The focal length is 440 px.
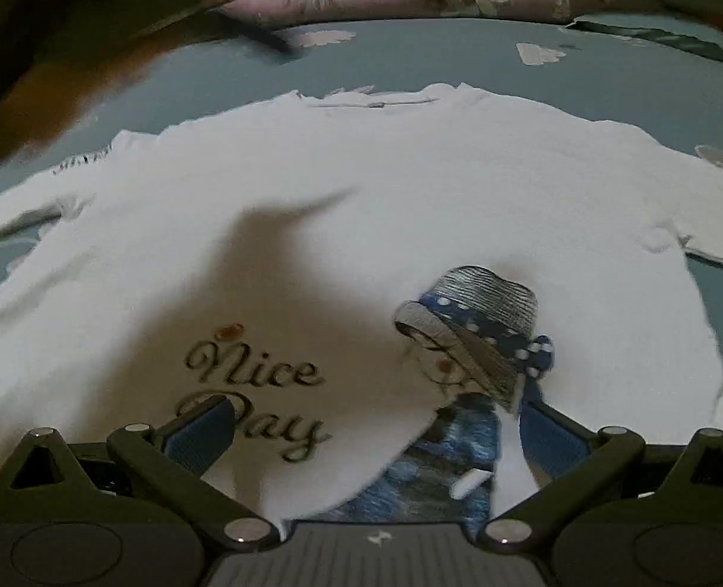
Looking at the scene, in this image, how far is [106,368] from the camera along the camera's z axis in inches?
7.66

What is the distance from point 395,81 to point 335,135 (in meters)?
0.158

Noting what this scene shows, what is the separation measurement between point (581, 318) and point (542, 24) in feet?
2.667

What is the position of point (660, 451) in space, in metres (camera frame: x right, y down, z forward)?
(0.071, 0.038, 0.083)

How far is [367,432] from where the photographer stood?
0.158m

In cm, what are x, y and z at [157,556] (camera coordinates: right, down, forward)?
(-2.7, 3.3, 4.5)

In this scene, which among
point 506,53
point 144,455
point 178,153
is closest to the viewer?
point 144,455

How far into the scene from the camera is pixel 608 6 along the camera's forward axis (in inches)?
27.15

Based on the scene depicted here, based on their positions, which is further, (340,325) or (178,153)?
(178,153)

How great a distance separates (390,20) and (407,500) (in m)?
0.936

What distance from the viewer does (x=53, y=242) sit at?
298 millimetres

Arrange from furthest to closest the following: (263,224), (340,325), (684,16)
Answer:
(684,16), (263,224), (340,325)

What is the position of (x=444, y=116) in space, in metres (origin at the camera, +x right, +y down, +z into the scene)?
(0.070, -0.154, 0.357)

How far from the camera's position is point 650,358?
0.157 metres

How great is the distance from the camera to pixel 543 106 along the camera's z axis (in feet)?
1.177

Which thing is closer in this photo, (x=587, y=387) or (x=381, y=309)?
(x=587, y=387)

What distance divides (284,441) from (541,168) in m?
0.238

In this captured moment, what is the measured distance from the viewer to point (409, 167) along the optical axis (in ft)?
0.965

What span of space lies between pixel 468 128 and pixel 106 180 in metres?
0.336

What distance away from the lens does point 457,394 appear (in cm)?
16.5

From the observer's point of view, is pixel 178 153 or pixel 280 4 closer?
pixel 178 153

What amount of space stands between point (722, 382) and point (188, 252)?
29.0 cm

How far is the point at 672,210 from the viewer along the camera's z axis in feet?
0.747
